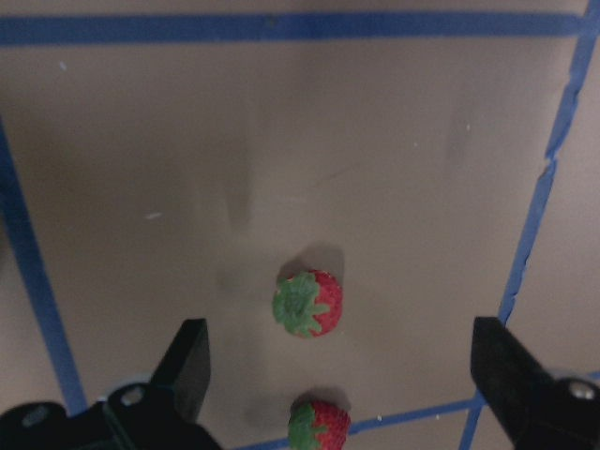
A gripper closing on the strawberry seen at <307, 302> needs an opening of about 3.0 centimetres.
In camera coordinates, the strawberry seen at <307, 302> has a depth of 18.4 centimetres.
